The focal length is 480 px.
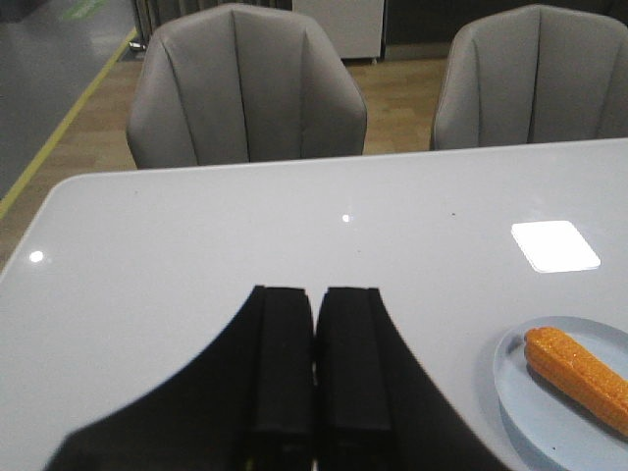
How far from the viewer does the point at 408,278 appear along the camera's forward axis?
24.09 inches

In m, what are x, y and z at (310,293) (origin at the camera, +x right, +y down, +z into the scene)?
(-0.005, 0.099, 0.593)

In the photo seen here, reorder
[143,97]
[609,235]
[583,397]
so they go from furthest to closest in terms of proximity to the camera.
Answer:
[143,97], [609,235], [583,397]

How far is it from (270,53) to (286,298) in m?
1.00

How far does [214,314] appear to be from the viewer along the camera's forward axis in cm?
57.0

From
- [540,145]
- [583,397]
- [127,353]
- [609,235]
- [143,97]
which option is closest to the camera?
[583,397]

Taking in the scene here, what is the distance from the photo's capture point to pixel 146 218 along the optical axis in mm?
725

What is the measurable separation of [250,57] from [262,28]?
0.06m

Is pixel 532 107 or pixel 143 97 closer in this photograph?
pixel 143 97

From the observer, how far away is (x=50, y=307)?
586 millimetres

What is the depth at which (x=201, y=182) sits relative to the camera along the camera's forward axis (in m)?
0.80

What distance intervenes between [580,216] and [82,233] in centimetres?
72.1

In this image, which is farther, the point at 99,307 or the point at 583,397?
the point at 99,307

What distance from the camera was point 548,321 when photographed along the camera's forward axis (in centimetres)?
54.1

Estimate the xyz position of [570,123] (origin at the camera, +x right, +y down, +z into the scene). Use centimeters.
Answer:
(53.5, -19.0, 101.6)

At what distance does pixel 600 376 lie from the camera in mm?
446

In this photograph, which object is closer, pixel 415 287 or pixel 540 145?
pixel 415 287

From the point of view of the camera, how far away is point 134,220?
0.72 metres

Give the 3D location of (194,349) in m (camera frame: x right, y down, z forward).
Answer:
(-0.132, 0.149, 0.530)

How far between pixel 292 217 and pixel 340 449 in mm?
649

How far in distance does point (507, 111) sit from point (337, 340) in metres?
1.04

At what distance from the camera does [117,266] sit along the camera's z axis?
0.64 metres

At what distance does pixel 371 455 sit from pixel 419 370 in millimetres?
20
